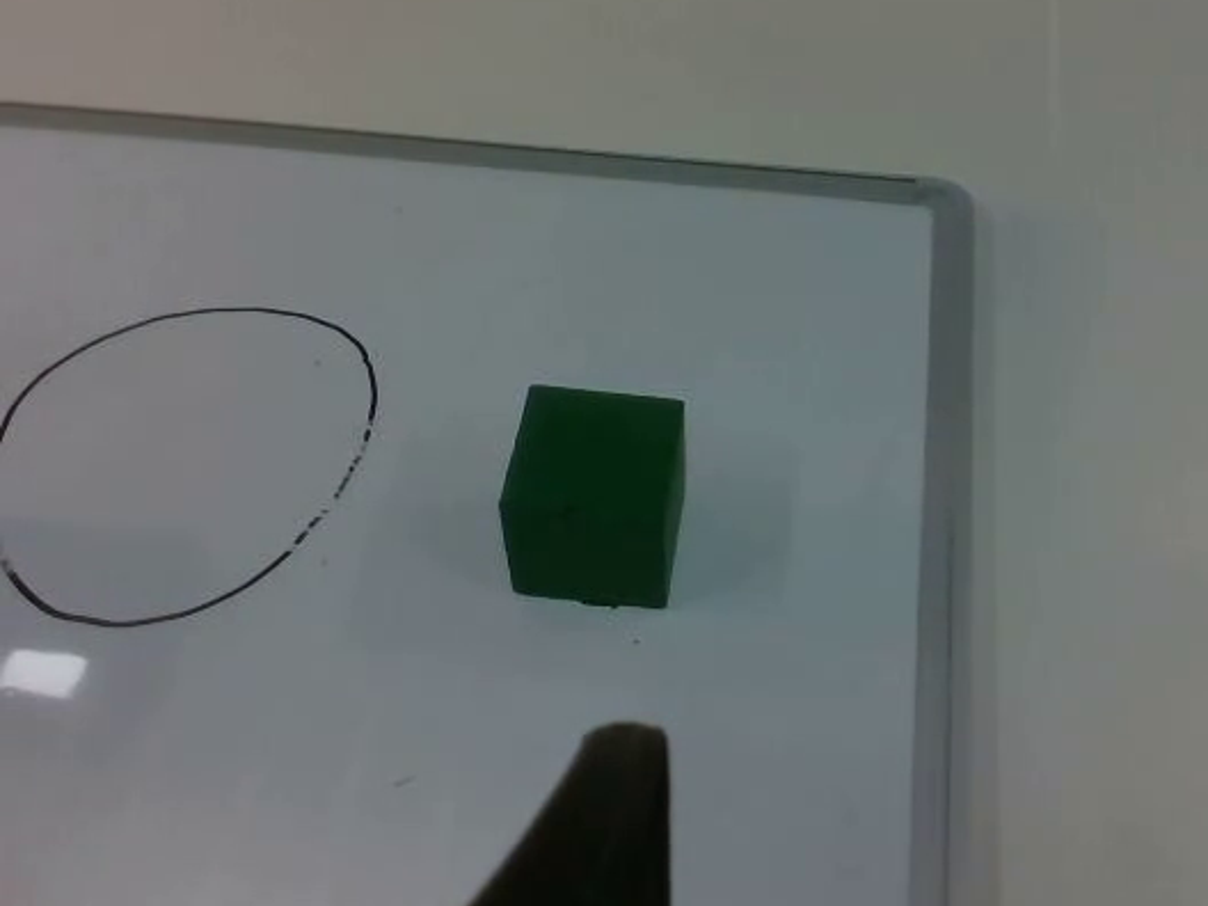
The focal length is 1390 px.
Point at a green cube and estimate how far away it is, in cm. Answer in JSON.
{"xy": [591, 495], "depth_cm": 41.2}
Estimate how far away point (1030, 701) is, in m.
0.43
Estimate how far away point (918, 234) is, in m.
0.56
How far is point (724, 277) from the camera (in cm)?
54.5
